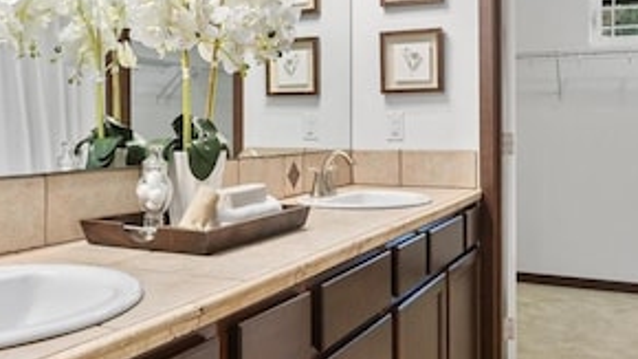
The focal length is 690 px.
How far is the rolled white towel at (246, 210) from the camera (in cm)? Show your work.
Endpoints: (217, 211), (283, 210)
Actual size: about 14.1 cm
Size in the image = sqrt((283 - 217)^2 + (211 - 210)^2) = 66 px
Depth = focal length * actual size / size in the image = 690 * 14.1 / 66 = 147.4 cm
